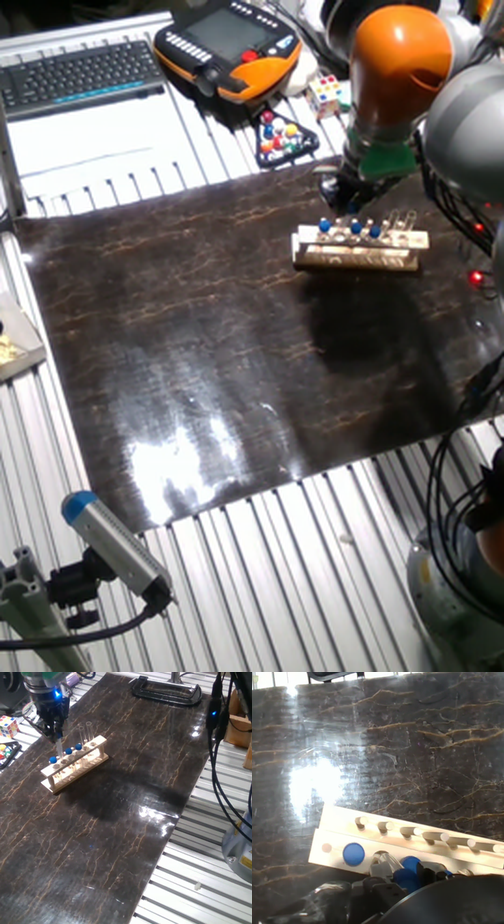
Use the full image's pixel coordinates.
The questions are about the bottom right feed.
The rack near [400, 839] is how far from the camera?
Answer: around 40.1 centimetres
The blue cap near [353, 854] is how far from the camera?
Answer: around 29.3 centimetres
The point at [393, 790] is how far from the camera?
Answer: around 41.5 centimetres
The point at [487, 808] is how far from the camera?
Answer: around 43.1 centimetres
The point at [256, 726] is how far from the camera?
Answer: around 39.6 centimetres
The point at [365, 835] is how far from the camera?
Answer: around 39.6 centimetres
